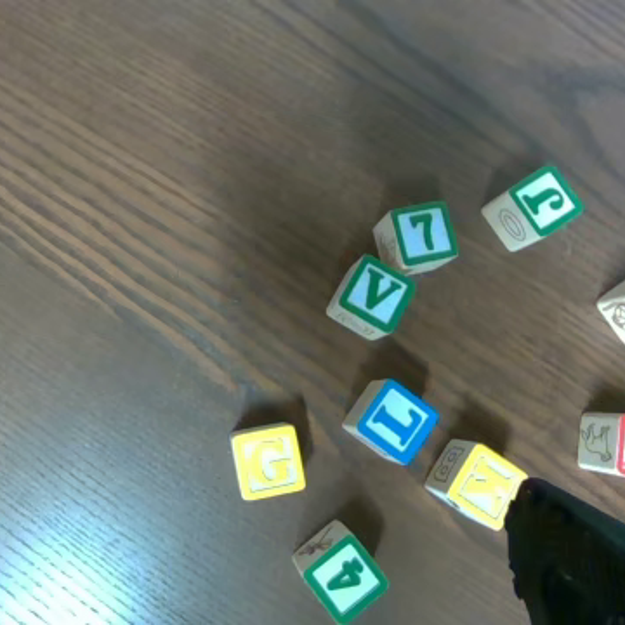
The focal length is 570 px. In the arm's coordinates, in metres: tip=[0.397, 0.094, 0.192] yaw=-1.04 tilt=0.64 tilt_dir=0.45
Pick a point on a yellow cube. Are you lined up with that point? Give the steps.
Yellow cube: pixel (264, 445)
Where the gripper would land if lowered vertically: (205, 446)
Error right in the image ≈ 0.027 m
Error up in the image ≈ 0.003 m
Image right, in the arm's axes = (cos(yaw), sin(yaw)) = (cos(-1.04), sin(-1.04)) = (0.506, -0.862)
Image up, in the arm's axes = (-sin(yaw), cos(yaw)) = (0.862, 0.506)
Move = error right × image right + error up × image up = 0.027 × (0.506, -0.862) + 0.003 × (0.862, 0.506) = (0.016, -0.022) m
Target = tip + move = (0.397, 0.094) + (0.016, -0.022) = (0.413, 0.072) m
Distance to move = √(0.016² + (-0.022)²) = 0.027 m
Lined up (within 0.02 m)? 0.027 ≥ 0.02, so no
